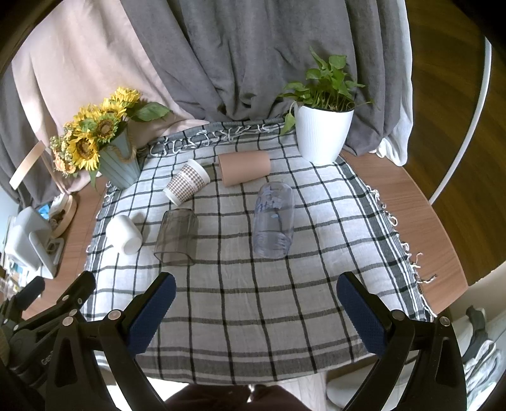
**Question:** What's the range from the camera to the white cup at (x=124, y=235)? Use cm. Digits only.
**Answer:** 31.3

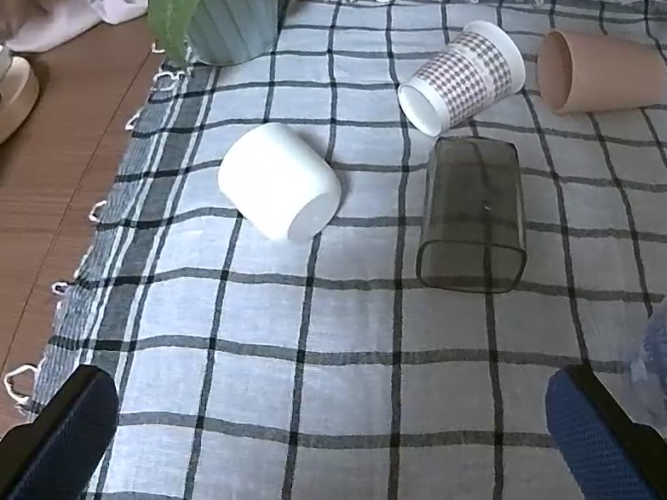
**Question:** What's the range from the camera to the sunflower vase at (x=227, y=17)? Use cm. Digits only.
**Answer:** 46.8

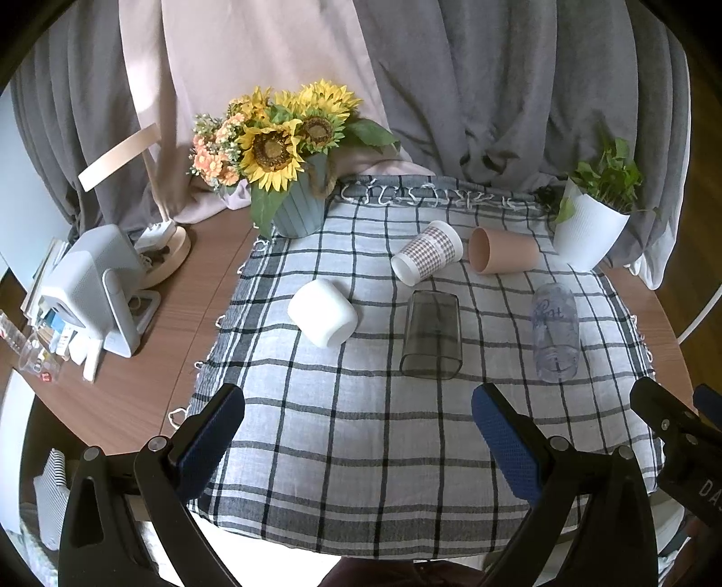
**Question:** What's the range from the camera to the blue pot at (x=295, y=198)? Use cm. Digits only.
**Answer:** 41.9

